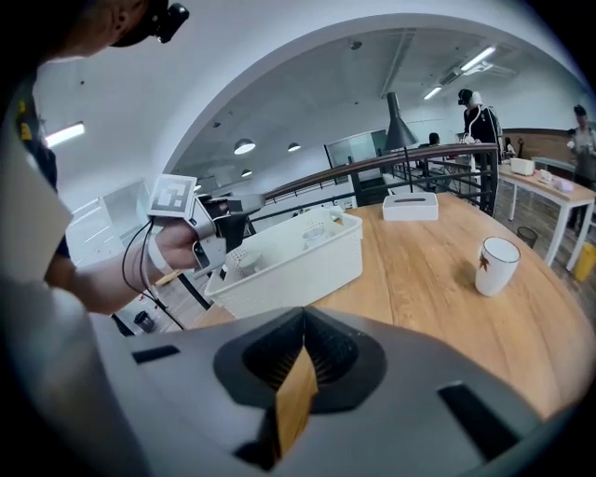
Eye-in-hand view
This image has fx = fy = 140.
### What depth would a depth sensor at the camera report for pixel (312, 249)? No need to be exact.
approximately 253 mm

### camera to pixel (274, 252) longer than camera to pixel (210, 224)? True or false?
true

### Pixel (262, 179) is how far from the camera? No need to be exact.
approximately 6003 mm

